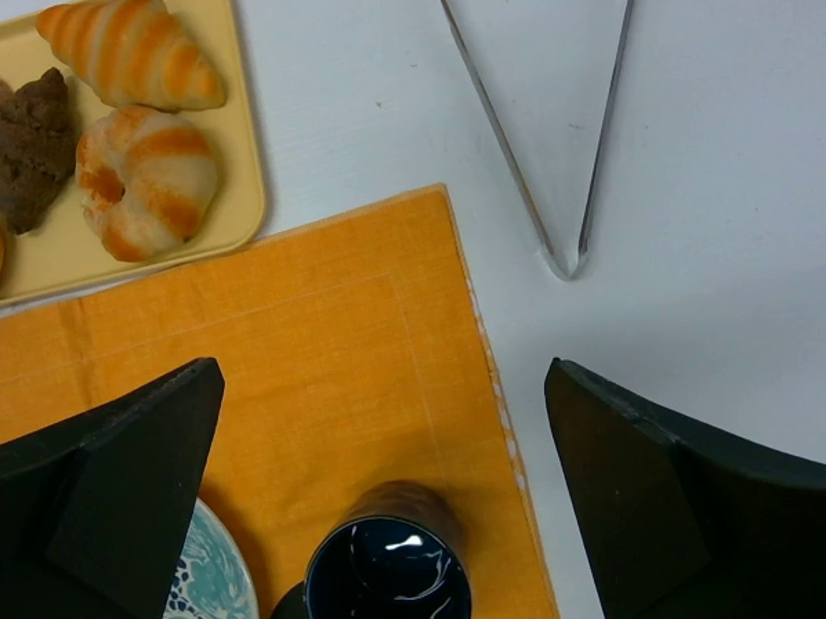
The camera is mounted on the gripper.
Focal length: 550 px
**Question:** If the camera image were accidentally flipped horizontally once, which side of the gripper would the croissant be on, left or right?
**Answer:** Right.

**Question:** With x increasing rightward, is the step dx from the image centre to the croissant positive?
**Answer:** No.

